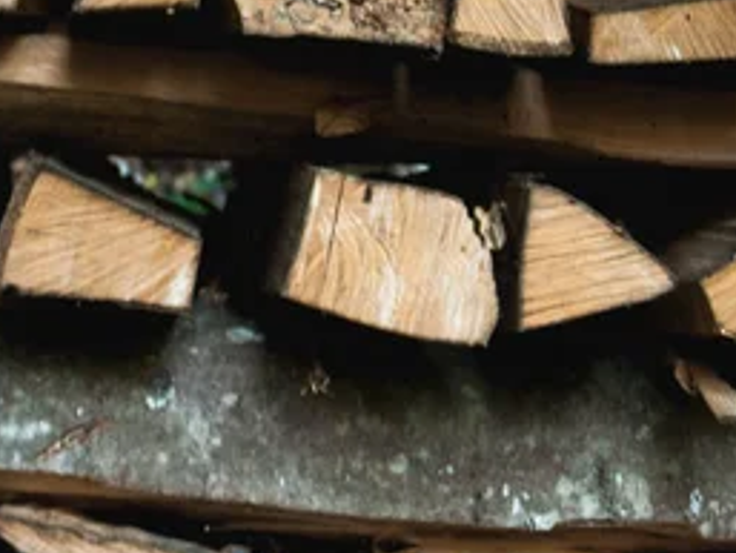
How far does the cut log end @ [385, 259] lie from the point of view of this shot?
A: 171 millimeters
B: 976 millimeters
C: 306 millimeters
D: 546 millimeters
B

